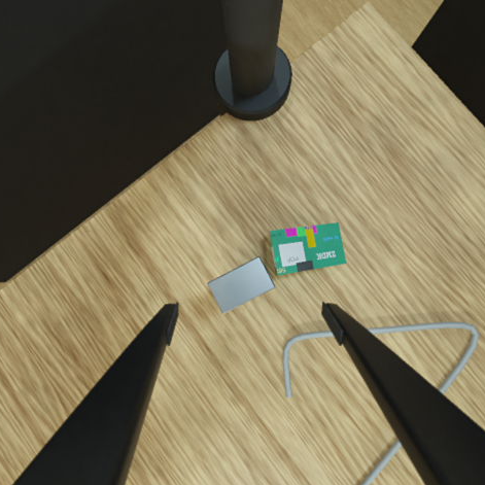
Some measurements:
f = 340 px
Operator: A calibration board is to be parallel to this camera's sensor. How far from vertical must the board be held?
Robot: Approximately 85°.
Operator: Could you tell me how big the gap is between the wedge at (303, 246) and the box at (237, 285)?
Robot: Approximately 1.2 centimeters.
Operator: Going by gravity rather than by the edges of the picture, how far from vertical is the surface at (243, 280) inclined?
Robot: Approximately 90°.
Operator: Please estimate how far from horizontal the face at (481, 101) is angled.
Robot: Approximately 90°.
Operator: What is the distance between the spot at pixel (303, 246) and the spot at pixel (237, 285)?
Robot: Approximately 14.5 centimeters.
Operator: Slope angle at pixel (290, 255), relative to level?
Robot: Approximately 24°.
